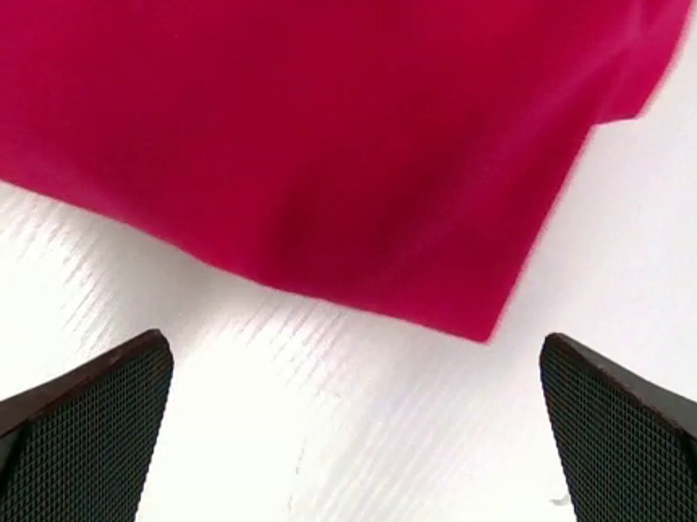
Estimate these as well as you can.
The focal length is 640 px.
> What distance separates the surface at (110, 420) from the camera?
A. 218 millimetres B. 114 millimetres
B
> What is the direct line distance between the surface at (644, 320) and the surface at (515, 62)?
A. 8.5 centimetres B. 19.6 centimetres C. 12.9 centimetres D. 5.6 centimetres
C
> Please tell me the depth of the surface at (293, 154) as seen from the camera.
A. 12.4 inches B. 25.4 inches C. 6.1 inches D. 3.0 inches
C
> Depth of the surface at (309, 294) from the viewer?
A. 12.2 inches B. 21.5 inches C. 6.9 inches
C
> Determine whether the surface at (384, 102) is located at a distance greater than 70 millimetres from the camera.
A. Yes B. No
A
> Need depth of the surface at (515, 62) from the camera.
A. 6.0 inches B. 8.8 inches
A
